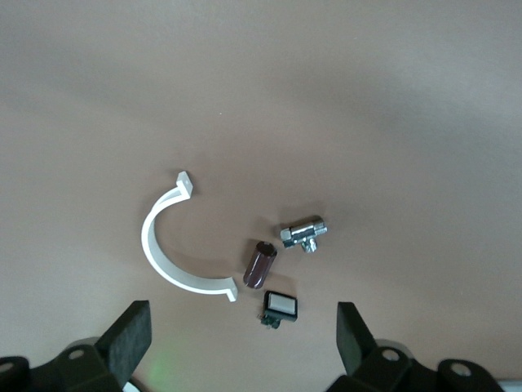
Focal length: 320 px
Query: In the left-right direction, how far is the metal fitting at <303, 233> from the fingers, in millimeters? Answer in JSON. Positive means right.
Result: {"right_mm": 60}
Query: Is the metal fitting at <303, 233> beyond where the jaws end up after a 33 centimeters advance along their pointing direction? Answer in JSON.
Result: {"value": false}
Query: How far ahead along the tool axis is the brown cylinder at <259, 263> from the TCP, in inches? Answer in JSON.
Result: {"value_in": 9.7}
